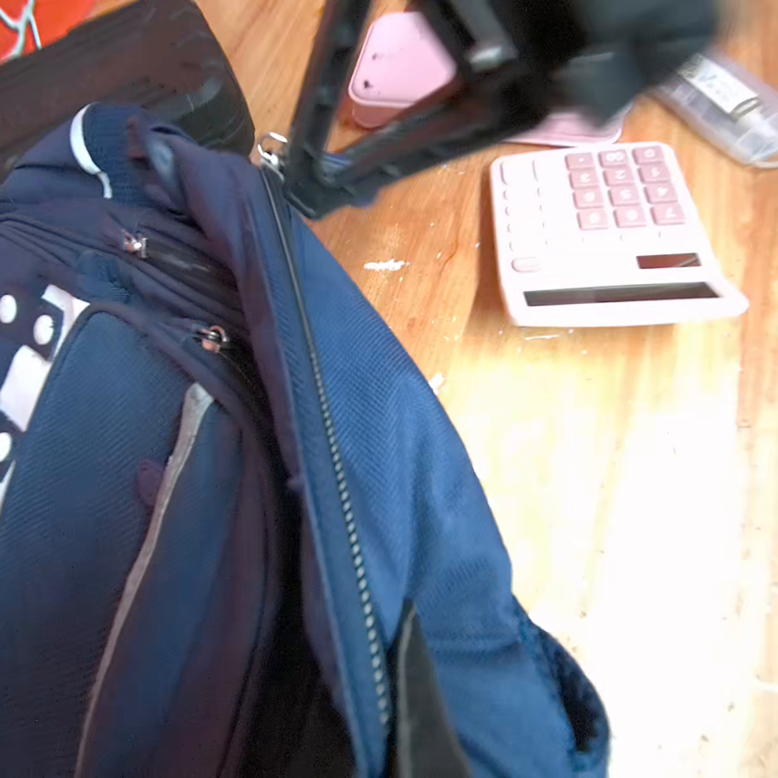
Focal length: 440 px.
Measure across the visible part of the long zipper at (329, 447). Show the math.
True span ≈ 13.3 cm
Edges: (270, 168), (388, 720)
Span in the image = √((388 - 270)² + (720 - 168)²) = 564 px
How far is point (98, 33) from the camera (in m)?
0.336
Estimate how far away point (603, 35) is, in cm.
8.8
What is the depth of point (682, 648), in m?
0.215
